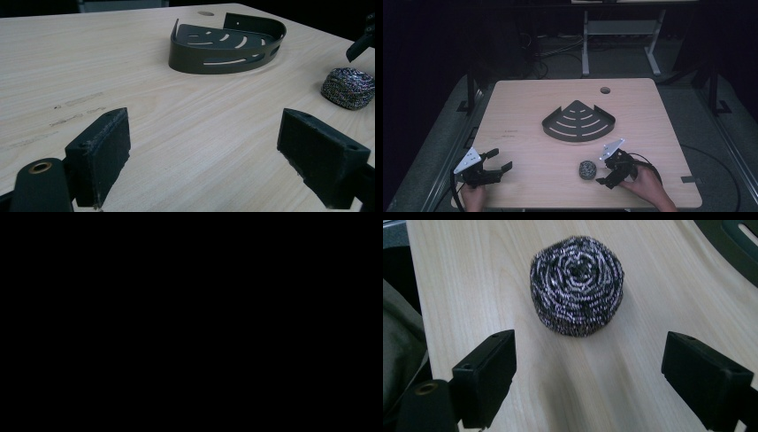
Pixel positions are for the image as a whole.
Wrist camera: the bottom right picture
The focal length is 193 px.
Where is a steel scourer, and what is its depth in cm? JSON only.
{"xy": [576, 284], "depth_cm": 10.7}
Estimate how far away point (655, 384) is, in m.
0.129
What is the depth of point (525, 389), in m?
0.131
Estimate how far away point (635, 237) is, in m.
0.160
